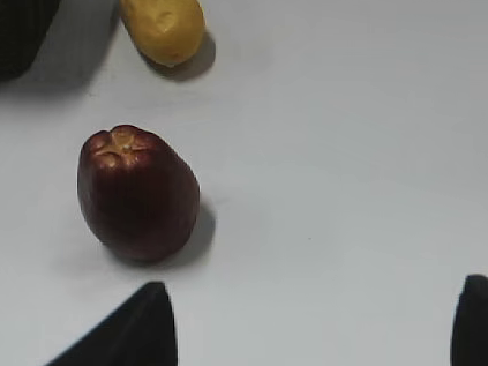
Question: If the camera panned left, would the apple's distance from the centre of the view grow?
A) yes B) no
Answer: B

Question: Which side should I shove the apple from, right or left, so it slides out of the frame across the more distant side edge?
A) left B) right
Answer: A

